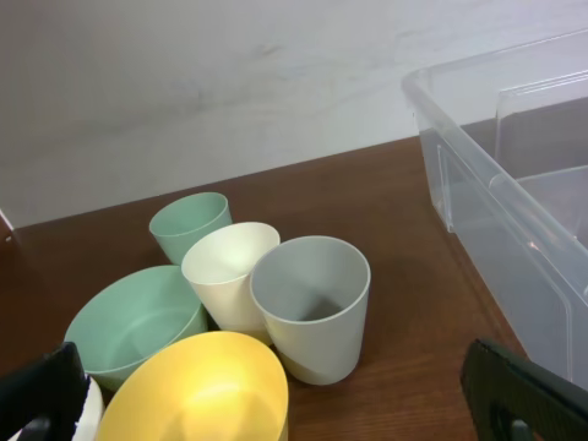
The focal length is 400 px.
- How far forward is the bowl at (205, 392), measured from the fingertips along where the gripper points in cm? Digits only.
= 13.4
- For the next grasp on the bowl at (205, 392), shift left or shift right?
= left
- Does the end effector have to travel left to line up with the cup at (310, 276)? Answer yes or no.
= no
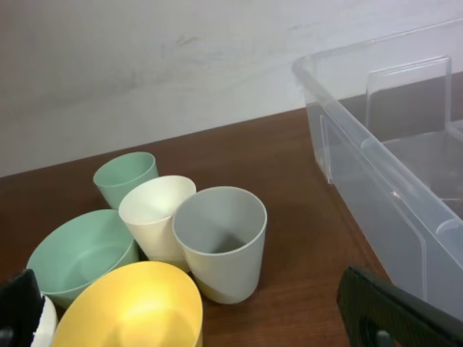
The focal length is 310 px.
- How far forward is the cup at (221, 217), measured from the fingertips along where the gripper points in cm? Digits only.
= 17.2
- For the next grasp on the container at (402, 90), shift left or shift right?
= right
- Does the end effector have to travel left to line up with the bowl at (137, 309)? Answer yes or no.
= yes
